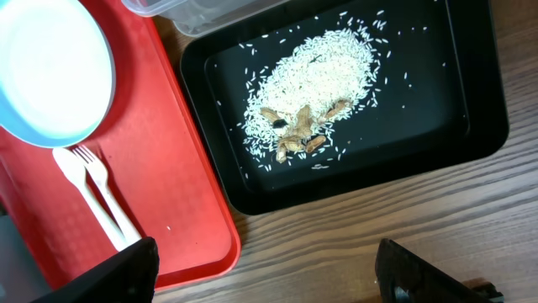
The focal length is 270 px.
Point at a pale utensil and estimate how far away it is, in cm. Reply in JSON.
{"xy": [71, 167], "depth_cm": 34.3}
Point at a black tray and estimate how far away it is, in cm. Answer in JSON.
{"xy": [424, 137], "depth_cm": 28.5}
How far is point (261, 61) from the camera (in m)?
0.288
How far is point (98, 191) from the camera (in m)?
0.353
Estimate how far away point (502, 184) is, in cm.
28.6
